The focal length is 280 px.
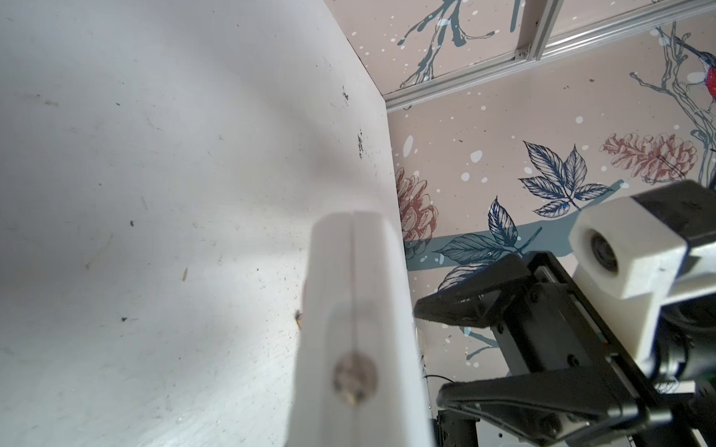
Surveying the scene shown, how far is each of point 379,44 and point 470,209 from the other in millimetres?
473

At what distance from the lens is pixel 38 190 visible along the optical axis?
12.4cm

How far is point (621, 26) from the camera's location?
0.675m

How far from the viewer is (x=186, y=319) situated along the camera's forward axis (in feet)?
0.590

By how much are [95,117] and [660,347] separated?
1.124 ft

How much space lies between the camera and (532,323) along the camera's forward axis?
0.629ft

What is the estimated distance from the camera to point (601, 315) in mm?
168

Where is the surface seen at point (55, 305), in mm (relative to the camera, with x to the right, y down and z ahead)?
(-136, 35, 125)

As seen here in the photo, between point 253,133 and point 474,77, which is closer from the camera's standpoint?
point 253,133

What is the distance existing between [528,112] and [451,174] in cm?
24.6

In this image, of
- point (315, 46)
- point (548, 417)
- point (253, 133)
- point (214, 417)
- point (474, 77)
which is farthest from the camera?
point (474, 77)

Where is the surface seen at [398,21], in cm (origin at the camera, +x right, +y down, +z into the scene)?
(9.0, -42.0, 61.4)

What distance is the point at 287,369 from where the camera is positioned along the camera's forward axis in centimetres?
26.4

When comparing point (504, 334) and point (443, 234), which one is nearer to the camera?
point (504, 334)

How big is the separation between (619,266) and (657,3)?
926 mm

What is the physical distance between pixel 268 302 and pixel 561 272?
23.0 centimetres

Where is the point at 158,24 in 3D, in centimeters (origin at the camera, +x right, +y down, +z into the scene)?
(-13.7, -12.8, 18.8)

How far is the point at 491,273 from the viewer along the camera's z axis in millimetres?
191

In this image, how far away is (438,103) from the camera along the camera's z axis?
0.851 m

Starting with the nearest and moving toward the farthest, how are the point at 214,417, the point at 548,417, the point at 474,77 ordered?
the point at 548,417 < the point at 214,417 < the point at 474,77

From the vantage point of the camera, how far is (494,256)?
30.07 inches

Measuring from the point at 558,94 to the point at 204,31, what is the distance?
840 millimetres

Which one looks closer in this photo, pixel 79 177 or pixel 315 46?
pixel 79 177
